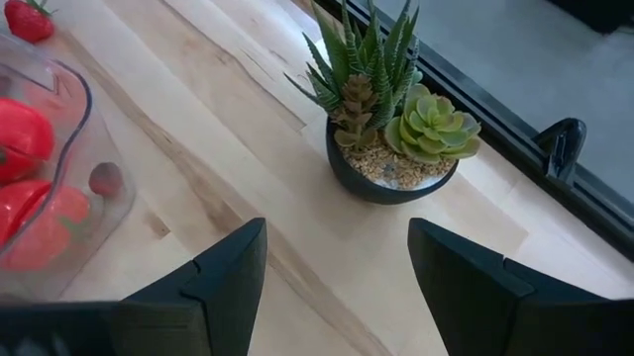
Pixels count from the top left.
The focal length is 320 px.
Question: Measuring x from the photo's centre, increasing to the right, is the strawberry at column 30, row 23's horizontal error negative or positive?
A: positive
B: negative
Answer: B

Question: An arrow in the image starts at the potted plant at column 399, row 134 and ends at the strawberry at column 30, row 23. Ignoring vertical movement, which way does it point, left or right?
A: right
B: left
Answer: B

